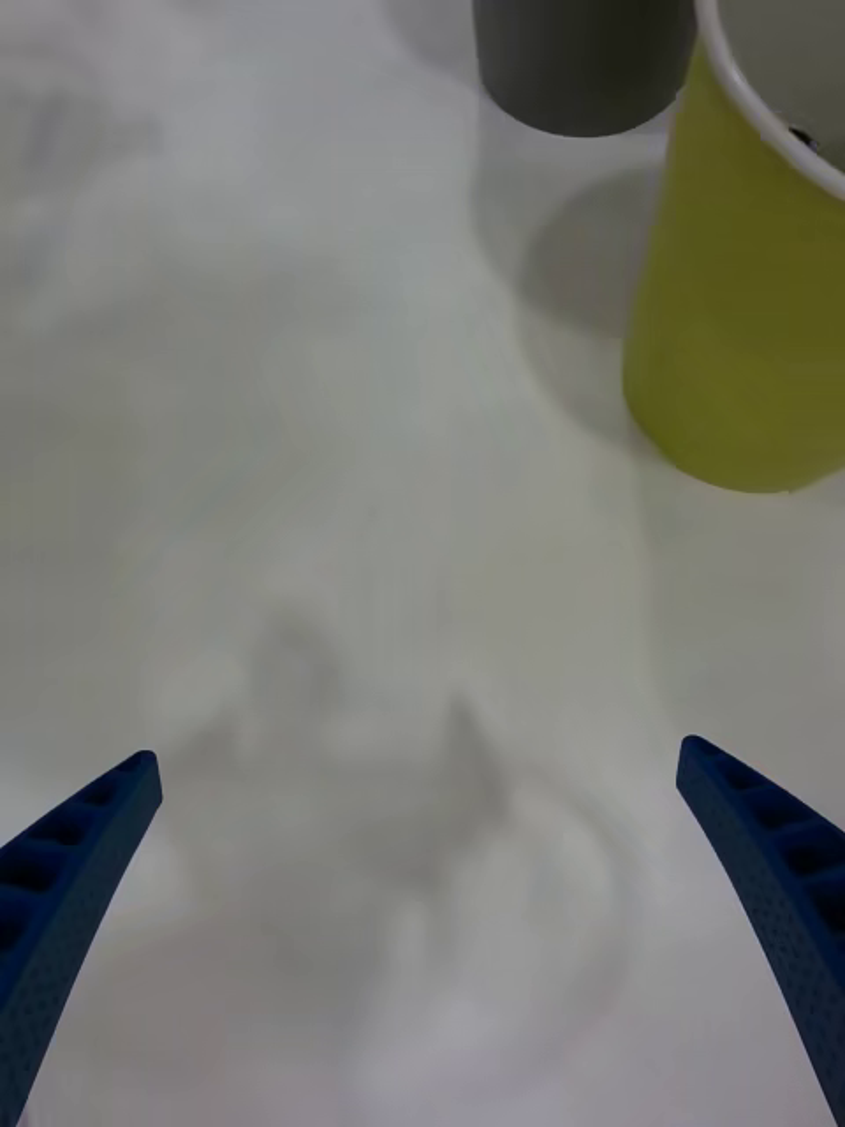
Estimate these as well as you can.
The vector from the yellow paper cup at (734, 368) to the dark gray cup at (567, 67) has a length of 267 millimeters.
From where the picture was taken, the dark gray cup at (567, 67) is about 431 millimeters away.
